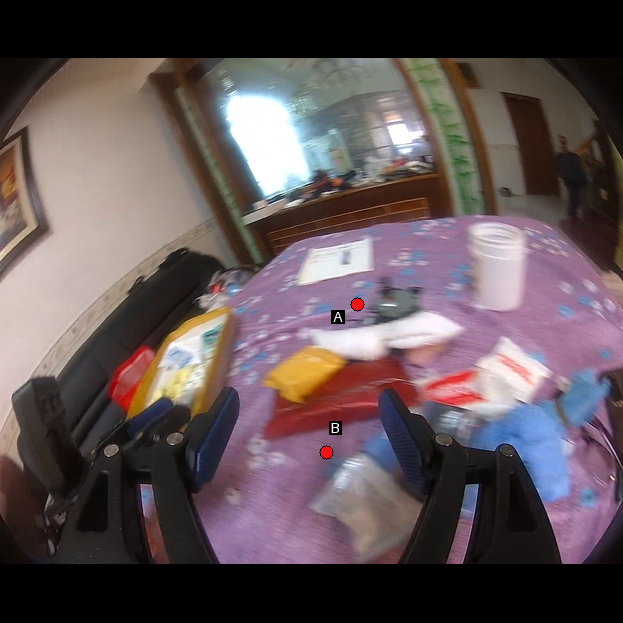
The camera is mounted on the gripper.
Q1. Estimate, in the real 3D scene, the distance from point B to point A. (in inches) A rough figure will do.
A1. 10 in

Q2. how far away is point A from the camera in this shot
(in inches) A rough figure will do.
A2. 16 in

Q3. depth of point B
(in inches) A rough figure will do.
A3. 9 in

